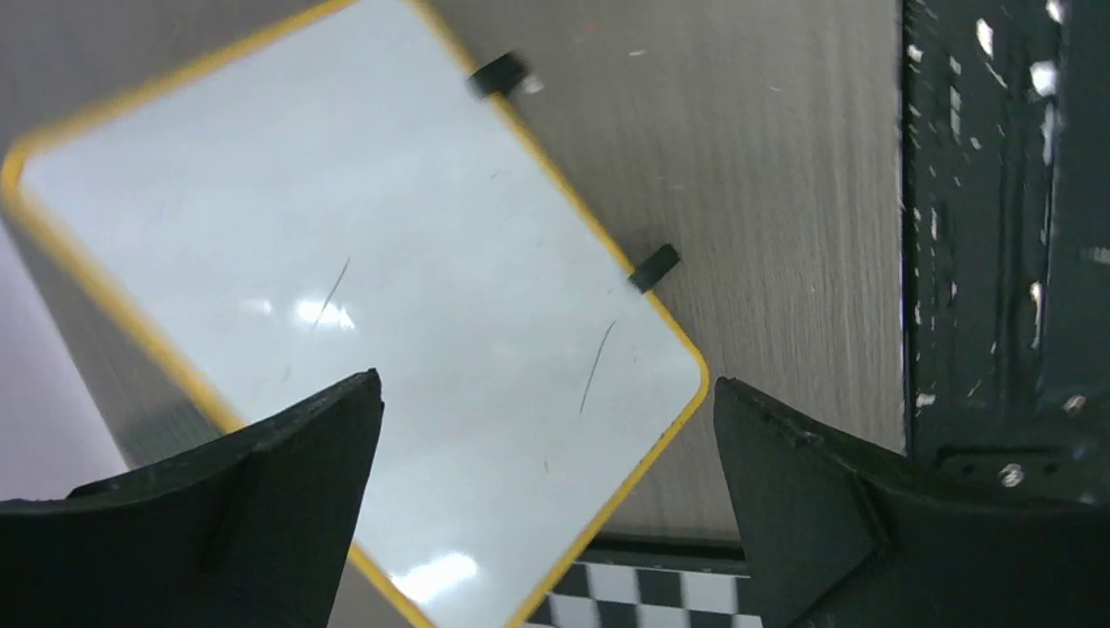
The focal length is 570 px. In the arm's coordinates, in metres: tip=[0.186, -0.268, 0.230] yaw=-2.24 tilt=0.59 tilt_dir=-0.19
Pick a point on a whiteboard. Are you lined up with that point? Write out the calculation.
Whiteboard: at (310, 212)
Where the gripper would land: (654, 226)
Offset right in the picture ≈ -0.148 m
Offset up in the picture ≈ 0.022 m
Picture right, in the arm's axes = (cos(yaw), sin(yaw)) = (cos(-2.24), sin(-2.24)) = (-0.620, -0.784)
Picture up, in the arm's axes = (-sin(yaw), cos(yaw)) = (0.784, -0.620)
Move = offset right · picture right + offset up · picture up = -0.148 · (-0.620, -0.784) + 0.022 · (0.784, -0.620) = (0.109, 0.102) m
New position = tip + move = (0.186, -0.268) + (0.109, 0.102) = (0.295, -0.166) m
Length of the move = √(0.109² + 0.102²) = 0.149 m
Lined up (within 0.02 m)? 0.149 ≥ 0.02, so no
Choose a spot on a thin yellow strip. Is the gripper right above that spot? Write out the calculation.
Thin yellow strip: at (51, 236)
Where the gripper would land: (654, 226)
Offset right in the picture ≈ -0.218 m
Offset up in the picture ≈ 0.020 m
Picture right, in the arm's axes = (cos(yaw), sin(yaw)) = (cos(-2.24), sin(-2.24)) = (-0.620, -0.784)
Picture up, in the arm's axes = (-sin(yaw), cos(yaw)) = (0.784, -0.620)
Move = offset right · picture right + offset up · picture up = -0.218 · (-0.620, -0.784) + 0.020 · (0.784, -0.620) = (0.151, 0.159) m
New position = tip + move = (0.186, -0.268) + (0.151, 0.159) = (0.337, -0.109) m
Length of the move = √(0.151² + 0.159²) = 0.219 m
Lined up (within 0.02 m)? 0.219 ≥ 0.02, so no
